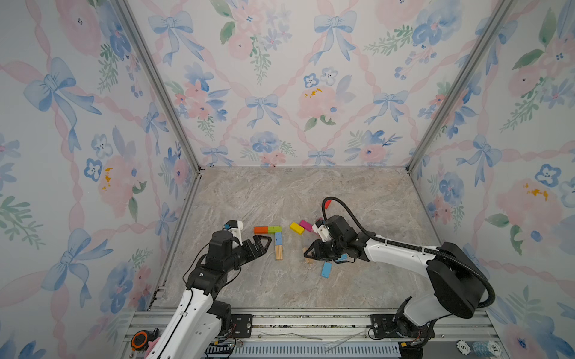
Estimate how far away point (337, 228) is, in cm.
70.0
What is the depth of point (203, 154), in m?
1.21
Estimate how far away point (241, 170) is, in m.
1.23
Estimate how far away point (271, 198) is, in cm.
110.5
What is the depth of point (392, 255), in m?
0.56
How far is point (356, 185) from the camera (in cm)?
117.1
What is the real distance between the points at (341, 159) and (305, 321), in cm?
81.4
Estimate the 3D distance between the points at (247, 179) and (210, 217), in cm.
27.4
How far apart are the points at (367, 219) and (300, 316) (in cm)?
51.2
